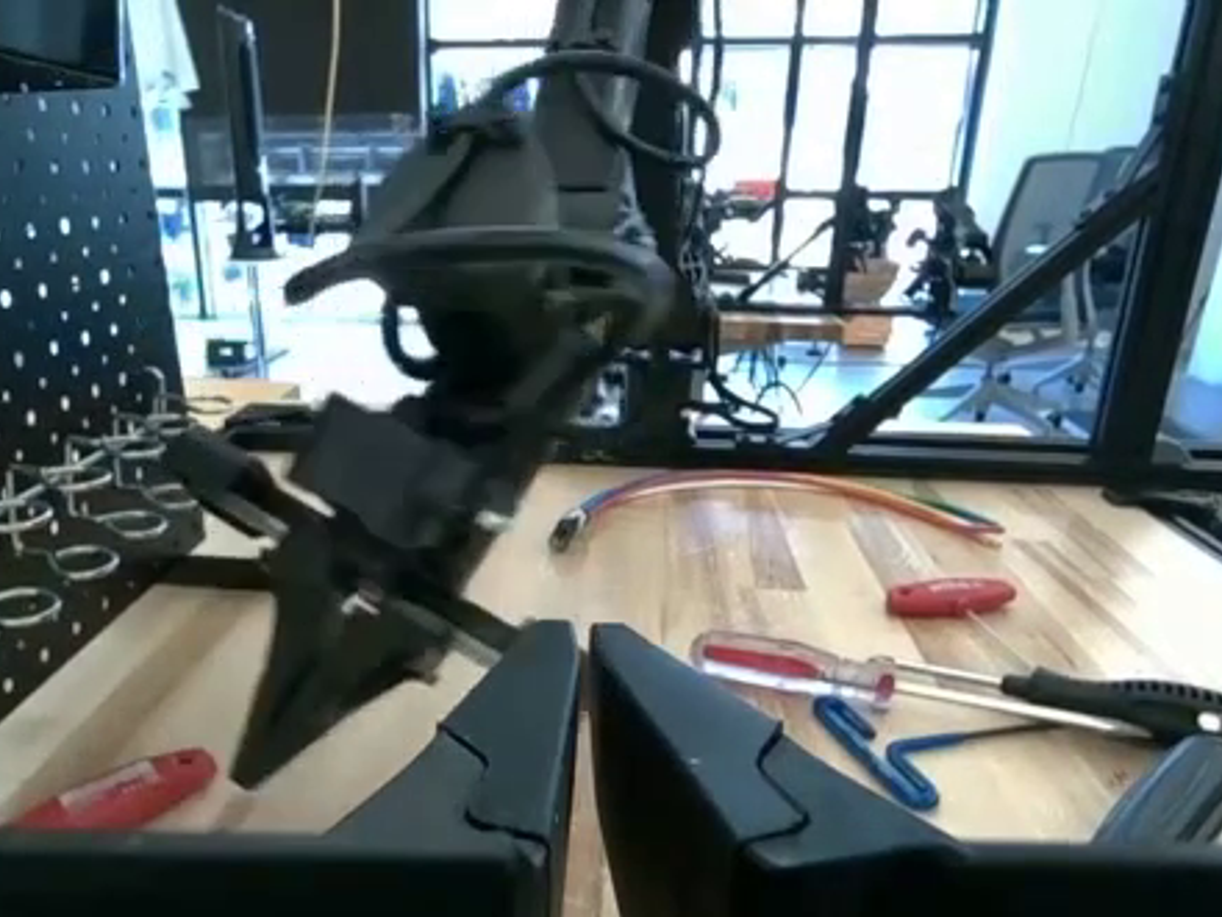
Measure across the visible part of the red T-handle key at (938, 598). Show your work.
Real size ≈ 7.6 cm
Edges: (887, 598), (1012, 598)
Size in the image = 1012 − 887 = 125 px
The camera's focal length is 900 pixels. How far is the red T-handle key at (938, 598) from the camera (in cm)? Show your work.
Distance = focal length × real size ÷ size in the image = 900 × 7.6 ÷ 125 = 54.7 cm
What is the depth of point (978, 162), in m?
3.69
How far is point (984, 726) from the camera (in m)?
0.43
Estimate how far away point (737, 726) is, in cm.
7.4
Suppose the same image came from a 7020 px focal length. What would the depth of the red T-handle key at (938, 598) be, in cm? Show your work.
Distance = focal length × real size ÷ size in the image = 7020 × 7.6 ÷ 125 = 426.8 cm
